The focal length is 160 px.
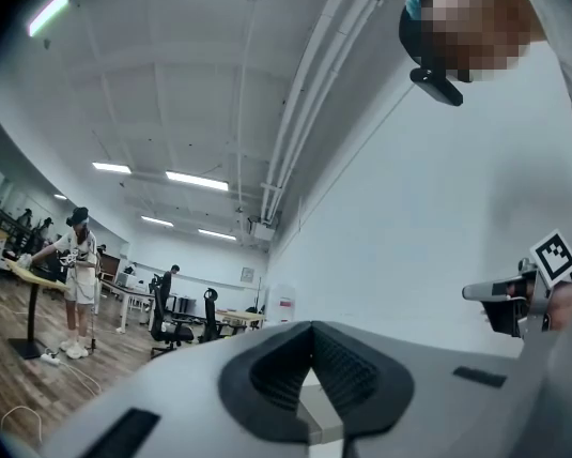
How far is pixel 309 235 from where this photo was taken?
1.723 m

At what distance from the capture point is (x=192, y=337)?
70.07 inches

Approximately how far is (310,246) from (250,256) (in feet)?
12.379

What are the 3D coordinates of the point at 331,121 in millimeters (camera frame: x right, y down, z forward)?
(550, -1401, 1850)

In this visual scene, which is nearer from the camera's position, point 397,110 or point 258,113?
point 397,110

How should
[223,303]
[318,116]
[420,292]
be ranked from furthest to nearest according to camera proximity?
[223,303] > [318,116] > [420,292]

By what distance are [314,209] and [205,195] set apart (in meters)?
3.204

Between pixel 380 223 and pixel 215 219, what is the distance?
4.854 metres

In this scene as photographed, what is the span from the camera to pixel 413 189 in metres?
0.529

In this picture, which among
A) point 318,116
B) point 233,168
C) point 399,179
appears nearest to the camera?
point 399,179

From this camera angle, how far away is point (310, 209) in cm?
191.9

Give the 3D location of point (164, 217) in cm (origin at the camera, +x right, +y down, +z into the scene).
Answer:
(-374.0, -40.7, 448.0)

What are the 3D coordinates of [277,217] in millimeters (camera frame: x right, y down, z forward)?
(-213, -278, 4004)

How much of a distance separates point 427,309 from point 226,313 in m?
3.089

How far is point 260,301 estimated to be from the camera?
458.0 centimetres

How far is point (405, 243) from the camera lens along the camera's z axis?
0.515m

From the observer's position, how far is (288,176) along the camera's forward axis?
210.9cm

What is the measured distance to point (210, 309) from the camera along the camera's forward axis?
1.787 meters

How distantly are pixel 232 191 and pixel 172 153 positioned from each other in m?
1.483

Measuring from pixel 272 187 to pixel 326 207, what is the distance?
109.7cm

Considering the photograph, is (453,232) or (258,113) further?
(258,113)

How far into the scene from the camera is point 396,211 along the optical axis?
603mm

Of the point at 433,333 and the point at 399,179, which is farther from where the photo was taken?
the point at 399,179
